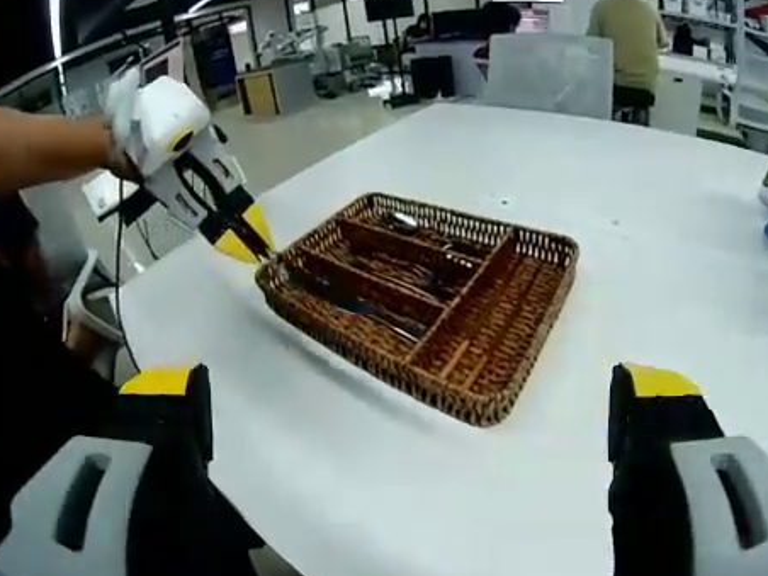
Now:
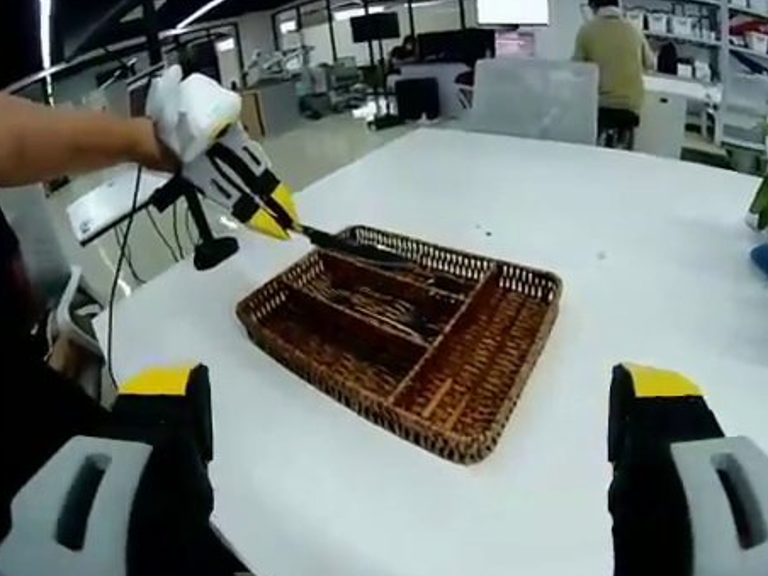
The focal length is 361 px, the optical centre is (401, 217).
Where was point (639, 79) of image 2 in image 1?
[654, 57]
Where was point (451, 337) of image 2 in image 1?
[467, 299]
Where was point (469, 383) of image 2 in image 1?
[486, 345]
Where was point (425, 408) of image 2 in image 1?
[442, 370]
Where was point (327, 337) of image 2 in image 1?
[344, 300]
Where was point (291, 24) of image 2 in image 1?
[304, 5]
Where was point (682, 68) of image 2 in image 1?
[697, 50]
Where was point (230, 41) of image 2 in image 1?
[242, 24]
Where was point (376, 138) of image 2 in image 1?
[391, 115]
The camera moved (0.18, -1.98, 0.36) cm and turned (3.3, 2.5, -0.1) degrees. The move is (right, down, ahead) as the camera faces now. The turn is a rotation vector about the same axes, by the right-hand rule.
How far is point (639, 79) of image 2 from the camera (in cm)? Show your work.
In image 1: (654, 57)
Lens distortion: too large to triangulate
Estimated depth ≈ 184.5 cm
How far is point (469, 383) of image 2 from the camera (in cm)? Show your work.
In image 1: (486, 345)
Lens distortion: too large to triangulate
Estimated depth ≈ 34.8 cm
